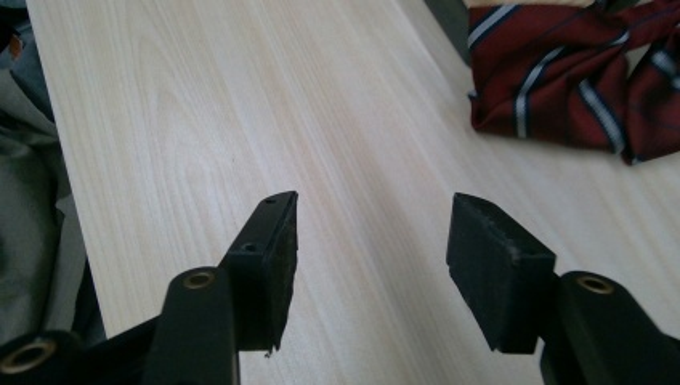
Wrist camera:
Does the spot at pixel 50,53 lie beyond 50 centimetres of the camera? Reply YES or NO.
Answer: NO.
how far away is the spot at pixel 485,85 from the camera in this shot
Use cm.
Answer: 16.4 centimetres.
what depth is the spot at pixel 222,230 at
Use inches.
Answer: 7.2 inches.
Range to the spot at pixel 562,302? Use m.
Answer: 0.066 metres.
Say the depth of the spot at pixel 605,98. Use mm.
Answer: 155 millimetres.
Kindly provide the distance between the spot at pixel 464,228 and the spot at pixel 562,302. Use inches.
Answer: 1.2 inches.
